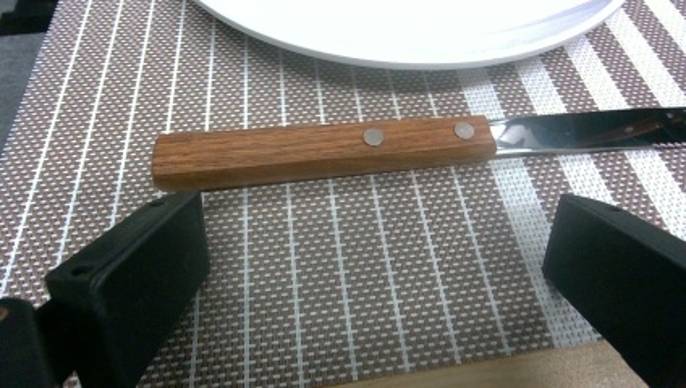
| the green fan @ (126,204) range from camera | Not visible |
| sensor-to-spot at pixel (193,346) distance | 85 millimetres |
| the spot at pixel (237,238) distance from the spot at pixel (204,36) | 84 millimetres |
